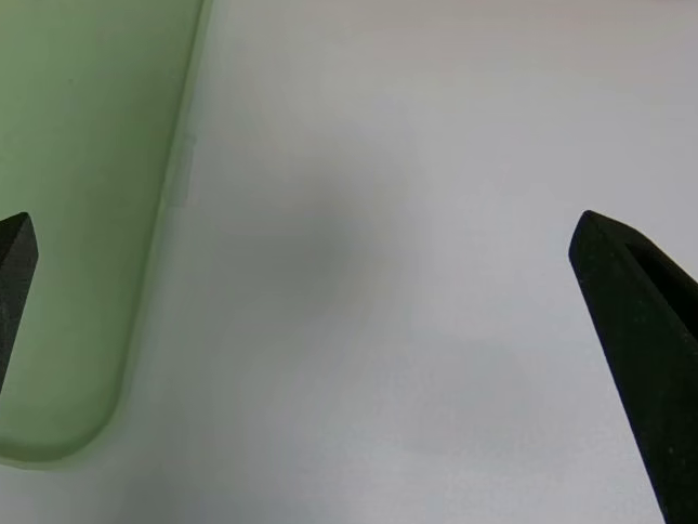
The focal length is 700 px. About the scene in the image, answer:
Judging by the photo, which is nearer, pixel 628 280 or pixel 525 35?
pixel 628 280

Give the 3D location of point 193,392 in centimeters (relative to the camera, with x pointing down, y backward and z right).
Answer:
(5.1, -26.7, -6.1)

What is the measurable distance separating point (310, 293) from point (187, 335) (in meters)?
0.051

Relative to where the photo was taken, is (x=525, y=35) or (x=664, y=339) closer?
(x=664, y=339)

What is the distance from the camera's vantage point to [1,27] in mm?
285

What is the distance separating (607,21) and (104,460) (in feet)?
0.877

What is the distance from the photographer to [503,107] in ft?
0.966

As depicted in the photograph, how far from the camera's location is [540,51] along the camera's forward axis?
300mm

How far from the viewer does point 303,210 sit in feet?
0.925

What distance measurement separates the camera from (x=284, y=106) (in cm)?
28.9

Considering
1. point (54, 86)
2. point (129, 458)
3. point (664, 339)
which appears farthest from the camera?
point (54, 86)

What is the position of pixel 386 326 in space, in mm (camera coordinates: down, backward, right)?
(25, -276, 13)

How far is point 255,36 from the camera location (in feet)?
0.961

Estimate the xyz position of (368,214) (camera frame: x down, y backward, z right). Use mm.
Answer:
(-19, -283, 7)

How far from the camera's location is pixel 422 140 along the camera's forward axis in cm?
29.0

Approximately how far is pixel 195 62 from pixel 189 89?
1.2 cm

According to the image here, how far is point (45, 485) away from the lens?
0.843ft

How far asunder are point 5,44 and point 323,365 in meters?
0.192

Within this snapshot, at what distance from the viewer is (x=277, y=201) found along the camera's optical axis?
0.924ft

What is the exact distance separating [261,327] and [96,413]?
0.238ft

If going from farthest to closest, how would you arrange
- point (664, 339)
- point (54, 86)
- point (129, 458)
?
point (54, 86)
point (129, 458)
point (664, 339)

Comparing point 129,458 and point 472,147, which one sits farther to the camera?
point 472,147

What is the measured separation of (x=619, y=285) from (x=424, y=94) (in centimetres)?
19.9
